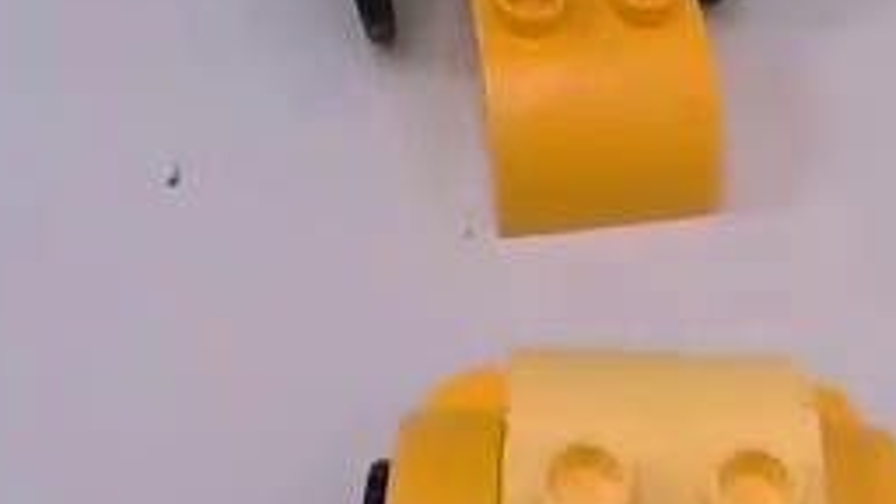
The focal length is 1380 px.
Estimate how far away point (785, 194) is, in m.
0.20
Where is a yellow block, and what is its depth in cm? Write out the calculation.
Pixel: (603, 103)
Edge pixels: (480, 61), (706, 32)
Span in the image = √((706 - 480)² + (61 - 32)²) = 228 px
Physical span ≈ 3.2 cm
Distance from the camera = focal length × physical span / span in the image = 1380 × 3.2 / 228 = 19.4 cm
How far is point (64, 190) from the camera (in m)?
0.20
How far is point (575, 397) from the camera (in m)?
0.14
